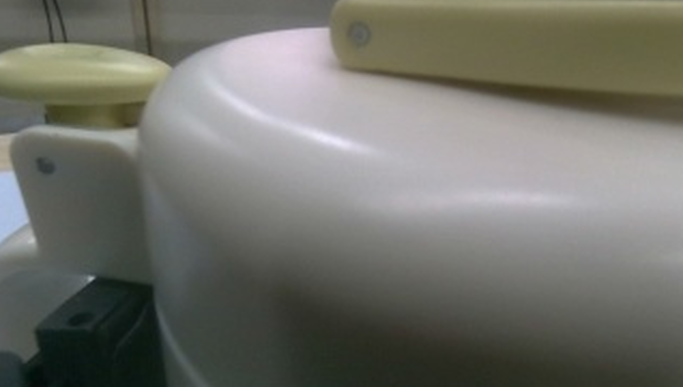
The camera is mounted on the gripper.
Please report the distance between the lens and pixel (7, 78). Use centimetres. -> 7.5
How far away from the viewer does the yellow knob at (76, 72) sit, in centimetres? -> 7.6
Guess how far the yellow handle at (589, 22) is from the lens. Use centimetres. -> 5.6
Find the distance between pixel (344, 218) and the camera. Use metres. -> 0.047
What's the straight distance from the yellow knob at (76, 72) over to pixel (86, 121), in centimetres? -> 0.8
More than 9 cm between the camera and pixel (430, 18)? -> no
